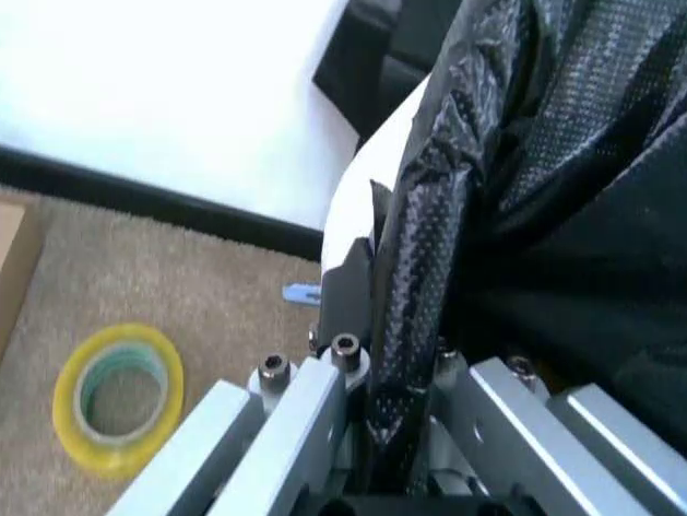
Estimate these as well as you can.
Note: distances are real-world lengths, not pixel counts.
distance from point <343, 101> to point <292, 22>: 3in
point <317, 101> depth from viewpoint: 17in
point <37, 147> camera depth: 17in
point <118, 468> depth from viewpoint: 14in
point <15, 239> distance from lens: 15in
